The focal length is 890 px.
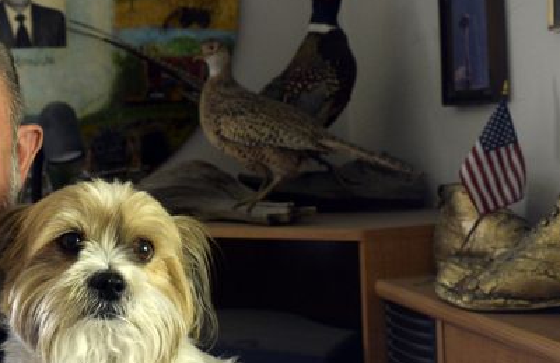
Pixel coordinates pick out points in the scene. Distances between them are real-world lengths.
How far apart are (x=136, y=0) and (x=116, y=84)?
288 millimetres

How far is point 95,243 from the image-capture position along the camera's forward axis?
1090mm

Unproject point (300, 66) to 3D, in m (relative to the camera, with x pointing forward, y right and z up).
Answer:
(2.43, 0.05, 0.31)

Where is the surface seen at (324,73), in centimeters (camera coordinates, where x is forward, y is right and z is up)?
(240, 12, 29)

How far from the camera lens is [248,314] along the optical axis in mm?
2346

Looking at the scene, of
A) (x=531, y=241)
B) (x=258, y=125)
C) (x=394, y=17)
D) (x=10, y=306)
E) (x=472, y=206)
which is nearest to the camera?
(x=10, y=306)

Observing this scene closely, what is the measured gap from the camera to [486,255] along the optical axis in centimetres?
175

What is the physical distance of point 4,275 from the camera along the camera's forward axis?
3.67ft

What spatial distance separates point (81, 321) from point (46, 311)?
0.15ft

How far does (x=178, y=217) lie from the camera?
1240 millimetres

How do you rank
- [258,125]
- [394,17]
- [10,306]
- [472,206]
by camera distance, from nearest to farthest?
[10,306]
[472,206]
[258,125]
[394,17]

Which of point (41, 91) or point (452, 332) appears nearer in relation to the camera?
point (452, 332)

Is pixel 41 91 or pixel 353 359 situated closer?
pixel 353 359

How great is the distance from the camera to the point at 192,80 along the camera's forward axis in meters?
2.66

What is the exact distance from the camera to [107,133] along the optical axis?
285 centimetres

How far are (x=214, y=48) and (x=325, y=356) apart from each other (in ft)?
2.65

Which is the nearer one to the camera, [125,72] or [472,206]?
[472,206]

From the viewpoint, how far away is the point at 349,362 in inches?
79.7

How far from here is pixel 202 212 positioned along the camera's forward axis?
227 centimetres

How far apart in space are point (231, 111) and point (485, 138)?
2.10 feet

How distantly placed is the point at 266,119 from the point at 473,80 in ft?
1.65

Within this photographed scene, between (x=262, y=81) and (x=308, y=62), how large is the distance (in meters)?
0.60

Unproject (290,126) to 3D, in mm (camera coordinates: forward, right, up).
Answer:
(2164, 24, 133)
